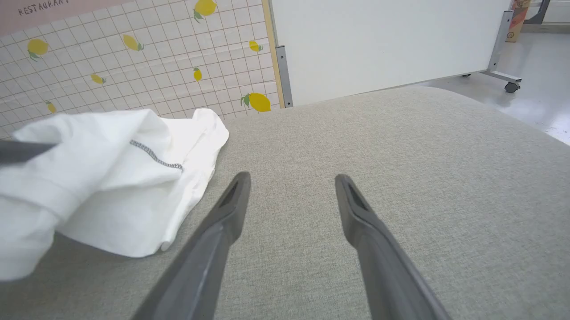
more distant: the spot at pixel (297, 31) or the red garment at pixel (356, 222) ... No red garment in view
